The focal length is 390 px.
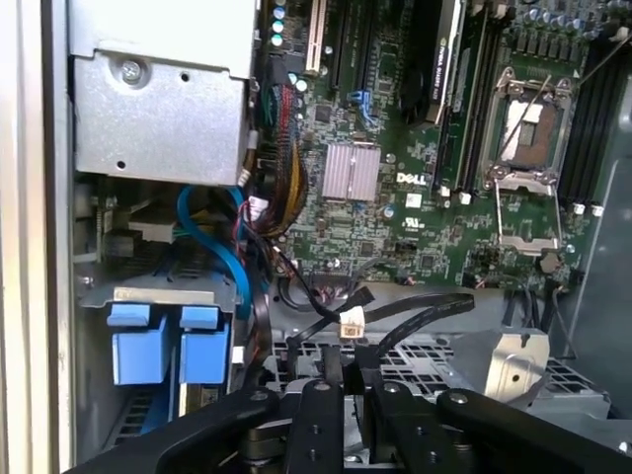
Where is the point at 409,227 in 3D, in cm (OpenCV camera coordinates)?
(8.0, -1.2, 33.6)

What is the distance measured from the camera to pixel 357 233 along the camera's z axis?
1.080ft

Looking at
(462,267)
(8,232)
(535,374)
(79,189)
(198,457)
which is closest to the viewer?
(198,457)

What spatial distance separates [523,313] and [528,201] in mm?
114

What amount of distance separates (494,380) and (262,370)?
173mm

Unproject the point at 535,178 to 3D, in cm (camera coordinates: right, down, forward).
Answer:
(19.3, -5.6, 34.2)

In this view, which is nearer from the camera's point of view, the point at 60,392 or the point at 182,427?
the point at 182,427

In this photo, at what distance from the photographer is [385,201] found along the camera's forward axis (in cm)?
32.4

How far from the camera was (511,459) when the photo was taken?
9.1 centimetres

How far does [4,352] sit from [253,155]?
19.6 centimetres

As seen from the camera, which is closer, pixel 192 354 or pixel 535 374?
pixel 192 354

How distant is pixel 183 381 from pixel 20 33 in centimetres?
15.4

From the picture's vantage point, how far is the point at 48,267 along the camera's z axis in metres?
0.153

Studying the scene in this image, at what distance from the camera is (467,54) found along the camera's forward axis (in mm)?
293

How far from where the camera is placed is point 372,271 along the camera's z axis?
0.340 meters

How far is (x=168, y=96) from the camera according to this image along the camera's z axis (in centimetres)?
15.1

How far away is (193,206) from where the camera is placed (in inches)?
9.54

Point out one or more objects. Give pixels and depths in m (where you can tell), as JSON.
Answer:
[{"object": "dark cable", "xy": [414, 314]}, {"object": "small white connector", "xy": [350, 322], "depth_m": 0.224}]
